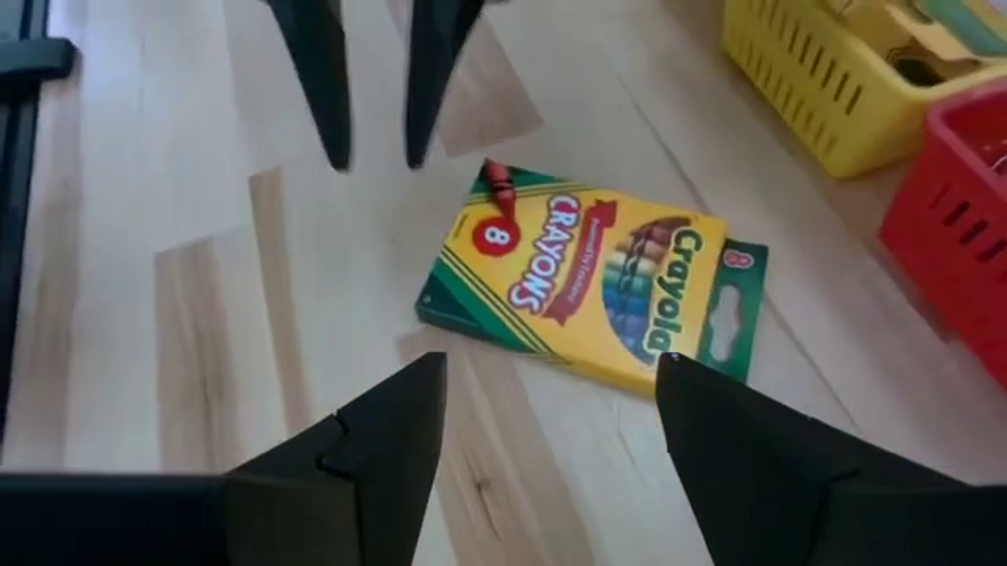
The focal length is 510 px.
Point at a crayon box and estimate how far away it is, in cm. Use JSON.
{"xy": [603, 282], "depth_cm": 18.0}
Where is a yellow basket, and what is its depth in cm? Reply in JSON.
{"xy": [852, 107], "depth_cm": 18.2}
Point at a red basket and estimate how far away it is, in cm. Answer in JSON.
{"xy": [946, 220], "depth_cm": 16.1}
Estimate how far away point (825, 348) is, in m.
0.17
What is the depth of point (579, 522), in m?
0.15
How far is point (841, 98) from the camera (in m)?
0.18
